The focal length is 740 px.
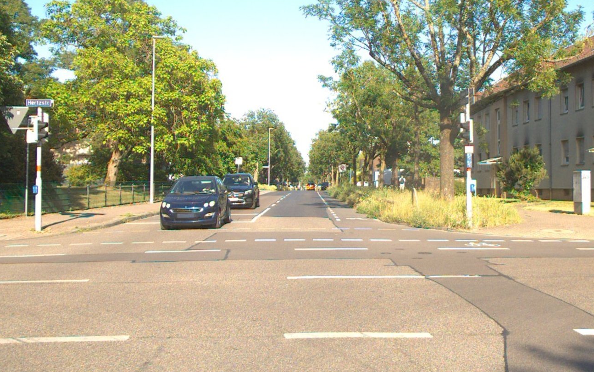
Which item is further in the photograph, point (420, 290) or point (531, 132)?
point (531, 132)

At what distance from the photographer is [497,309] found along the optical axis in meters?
8.39

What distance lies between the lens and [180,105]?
144ft

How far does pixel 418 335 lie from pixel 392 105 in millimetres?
38278

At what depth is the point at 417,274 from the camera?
11.3 meters

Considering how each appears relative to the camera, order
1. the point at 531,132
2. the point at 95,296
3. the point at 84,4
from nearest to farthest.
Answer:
the point at 95,296
the point at 84,4
the point at 531,132

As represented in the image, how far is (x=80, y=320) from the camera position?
7.90 m

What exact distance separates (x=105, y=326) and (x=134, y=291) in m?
2.12

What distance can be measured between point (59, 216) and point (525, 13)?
16.8m

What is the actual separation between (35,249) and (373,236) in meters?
7.69

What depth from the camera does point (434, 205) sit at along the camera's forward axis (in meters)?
22.6

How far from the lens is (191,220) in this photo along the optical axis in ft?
69.1

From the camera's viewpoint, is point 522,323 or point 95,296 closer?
point 522,323

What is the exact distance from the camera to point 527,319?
7.78 metres

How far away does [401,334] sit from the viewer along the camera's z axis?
718cm

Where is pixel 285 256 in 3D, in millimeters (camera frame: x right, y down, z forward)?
(-215, 1232, 13643)

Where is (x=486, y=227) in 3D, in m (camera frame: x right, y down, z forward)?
(5.43, 1.13, 20.99)

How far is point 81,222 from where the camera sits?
22618 mm

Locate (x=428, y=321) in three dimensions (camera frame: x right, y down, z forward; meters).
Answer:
(1.38, 1.35, 7.73)

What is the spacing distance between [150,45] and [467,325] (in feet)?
133

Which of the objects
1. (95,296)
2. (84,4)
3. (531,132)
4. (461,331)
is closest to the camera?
(461,331)

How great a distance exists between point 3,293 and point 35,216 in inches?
604

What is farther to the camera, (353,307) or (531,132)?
(531,132)
